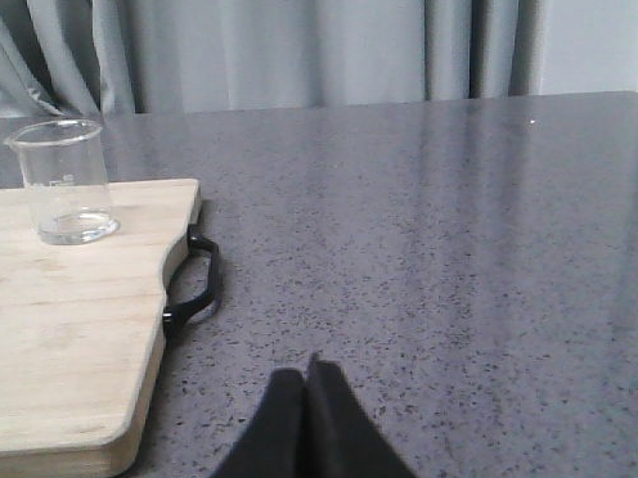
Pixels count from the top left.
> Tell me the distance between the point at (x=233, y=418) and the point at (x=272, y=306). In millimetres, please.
I get 85 millimeters.
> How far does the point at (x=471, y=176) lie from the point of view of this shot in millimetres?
Depth: 491 millimeters.
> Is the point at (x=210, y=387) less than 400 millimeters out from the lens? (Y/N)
Y
